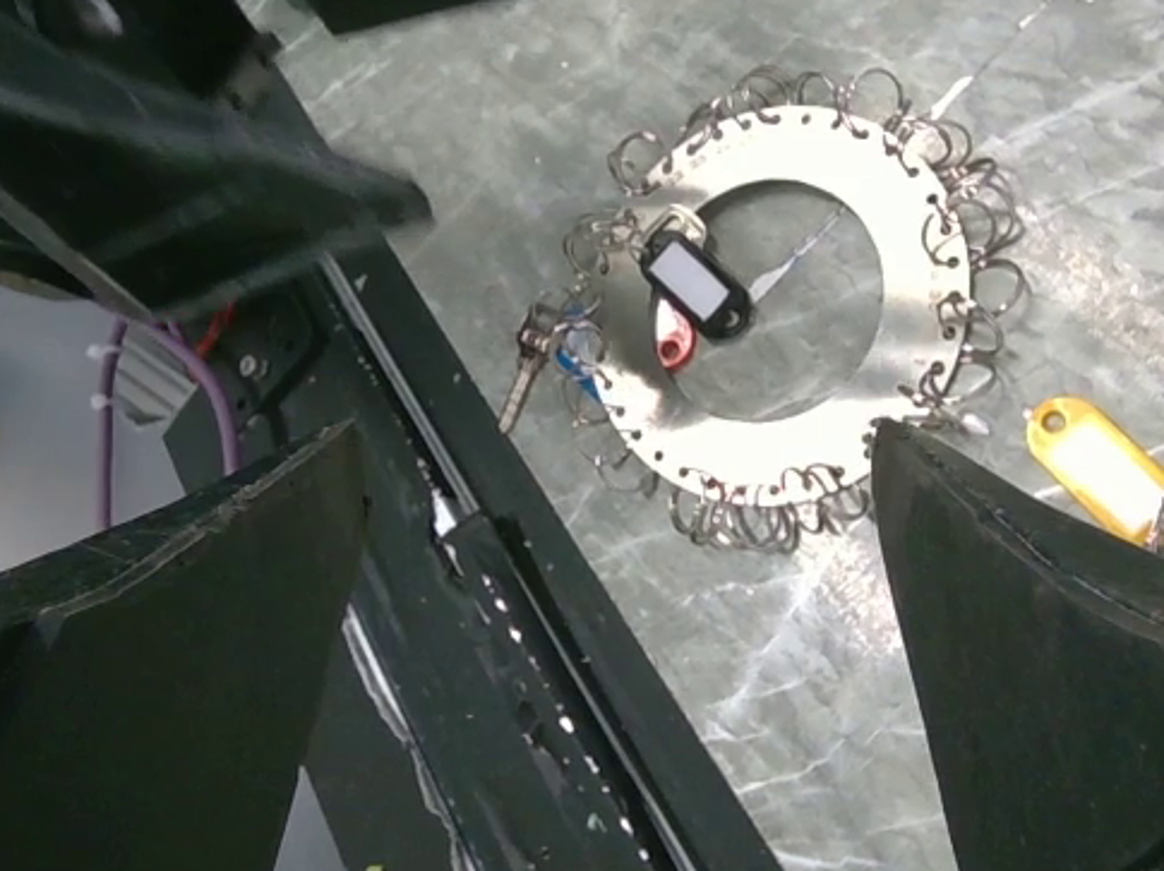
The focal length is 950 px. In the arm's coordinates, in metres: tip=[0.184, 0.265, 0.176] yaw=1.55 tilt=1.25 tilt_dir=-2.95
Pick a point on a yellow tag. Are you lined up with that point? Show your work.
Yellow tag: pixel (1102, 469)
Where the gripper would land if lowered straight down: (929, 535)
Error right in the picture ≈ 0.050 m
Error up in the picture ≈ 0.016 m
Picture right, in the arm's axes = (cos(yaw), sin(yaw)) = (cos(1.55), sin(1.55)) = (0.021, 1.000)
Picture up, in the arm's axes = (-sin(yaw), cos(yaw)) = (-1.000, 0.021)
Move = error right * picture right + error up * picture up = 0.050 * (0.021, 1.000) + 0.016 * (-1.000, 0.021) = (-0.015, 0.050) m
Target = tip + move = (0.184, 0.265) + (-0.015, 0.050) = (0.169, 0.315) m
Distance to move = sqrt((-0.015)^2 + 0.050^2) = 0.052 m
Lined up (within 0.02 m)? 0.052 >= 0.02, so no
